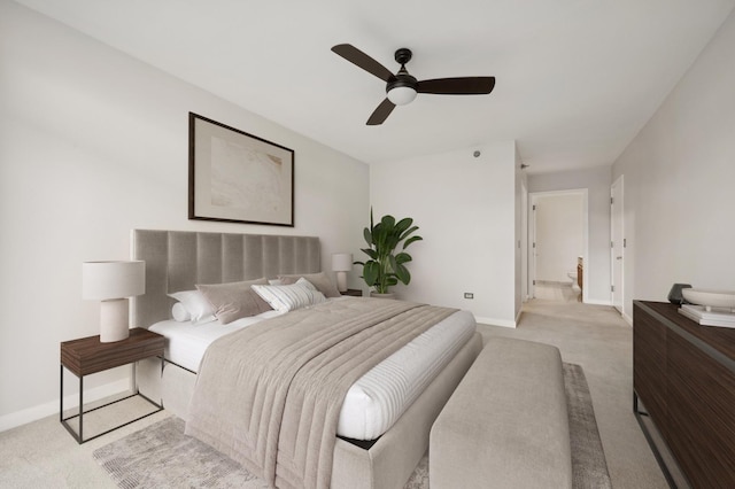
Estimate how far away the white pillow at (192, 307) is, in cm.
233.6
